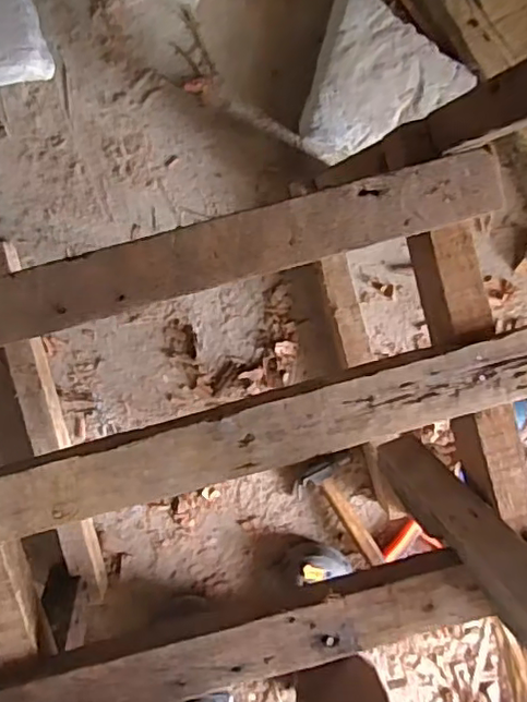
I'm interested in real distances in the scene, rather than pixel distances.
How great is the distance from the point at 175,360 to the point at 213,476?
36.6 cm

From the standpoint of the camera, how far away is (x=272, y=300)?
2.980 feet

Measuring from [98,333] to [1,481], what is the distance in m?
0.372

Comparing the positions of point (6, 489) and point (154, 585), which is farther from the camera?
point (154, 585)

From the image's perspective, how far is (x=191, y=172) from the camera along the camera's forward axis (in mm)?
877

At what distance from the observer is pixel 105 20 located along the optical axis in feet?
2.683

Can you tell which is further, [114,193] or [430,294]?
[114,193]

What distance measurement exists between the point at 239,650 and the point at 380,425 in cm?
24.1

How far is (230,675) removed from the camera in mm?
588

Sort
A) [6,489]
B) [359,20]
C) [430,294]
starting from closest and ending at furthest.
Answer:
1. [6,489]
2. [430,294]
3. [359,20]

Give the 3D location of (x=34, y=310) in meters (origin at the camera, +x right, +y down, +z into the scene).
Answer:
(-0.191, -0.034, 0.505)

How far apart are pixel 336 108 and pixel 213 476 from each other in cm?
52.5

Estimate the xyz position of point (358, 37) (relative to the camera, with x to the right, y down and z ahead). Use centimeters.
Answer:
(11.4, -39.5, 81.9)

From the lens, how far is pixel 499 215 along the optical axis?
37.95 inches

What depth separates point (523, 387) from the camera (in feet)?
1.931

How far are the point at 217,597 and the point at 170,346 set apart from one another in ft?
1.263

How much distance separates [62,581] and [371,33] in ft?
2.700

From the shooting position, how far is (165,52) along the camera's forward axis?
0.847 metres

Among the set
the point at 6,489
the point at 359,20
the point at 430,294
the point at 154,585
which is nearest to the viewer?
the point at 6,489

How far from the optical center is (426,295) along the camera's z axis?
62.2cm

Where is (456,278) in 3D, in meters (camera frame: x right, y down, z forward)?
(0.161, -0.063, 0.576)

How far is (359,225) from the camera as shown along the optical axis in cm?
54.0

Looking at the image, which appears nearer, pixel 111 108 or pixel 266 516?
pixel 111 108
